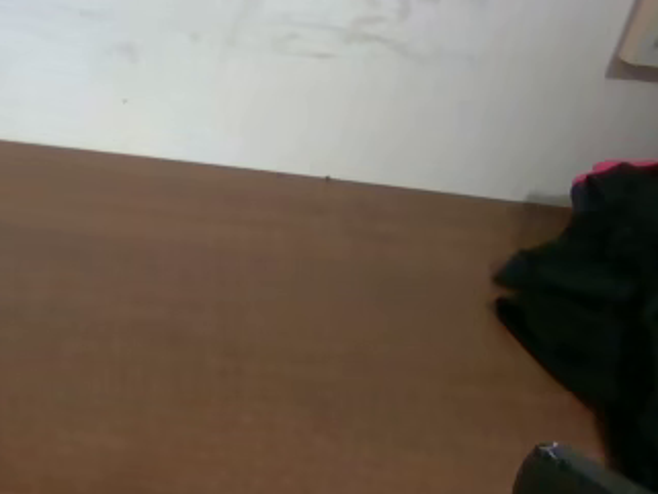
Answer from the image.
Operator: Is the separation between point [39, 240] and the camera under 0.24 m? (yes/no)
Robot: no
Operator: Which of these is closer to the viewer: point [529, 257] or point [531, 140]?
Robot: point [529, 257]
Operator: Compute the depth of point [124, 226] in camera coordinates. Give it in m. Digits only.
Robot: 0.48
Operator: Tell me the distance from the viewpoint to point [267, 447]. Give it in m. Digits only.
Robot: 0.33
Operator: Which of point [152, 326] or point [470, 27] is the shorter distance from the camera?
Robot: point [152, 326]
